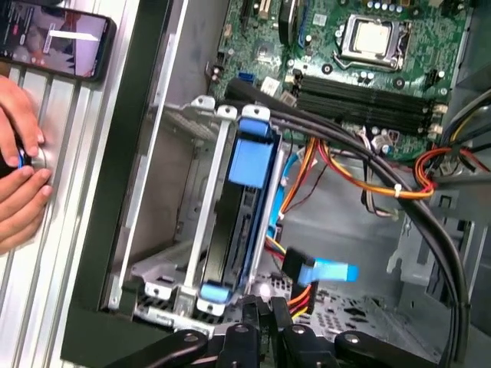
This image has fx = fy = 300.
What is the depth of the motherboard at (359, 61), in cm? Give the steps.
Real span ≈ 24.8 cm
Endpoints: (224, 26), (452, 86)
Span in the image = √((452 − 224)² + (86 − 26)²) = 236 px
Depth = focal length × real span / span in the image = 300 × 24.8 / 236 = 31.5 cm
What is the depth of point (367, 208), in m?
0.28
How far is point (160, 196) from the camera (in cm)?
27.7
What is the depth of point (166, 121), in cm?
24.9
